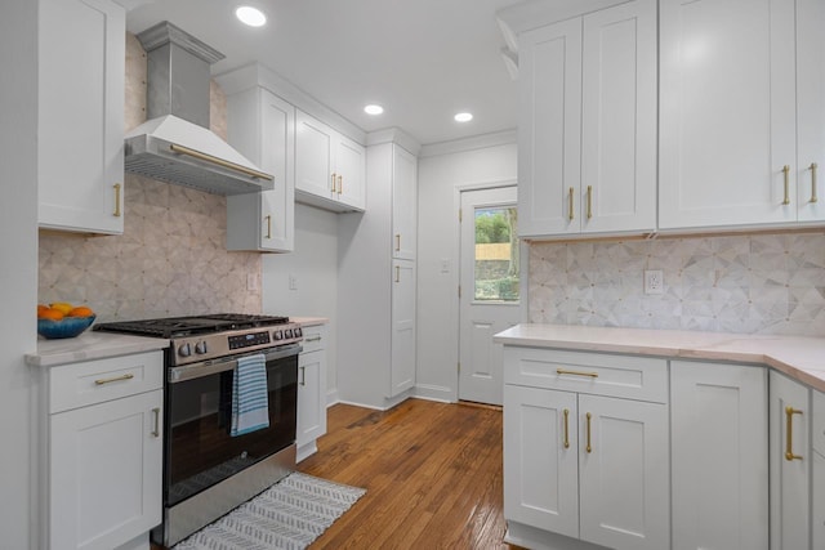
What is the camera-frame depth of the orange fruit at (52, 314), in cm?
166.4
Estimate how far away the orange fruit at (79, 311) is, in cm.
175.1
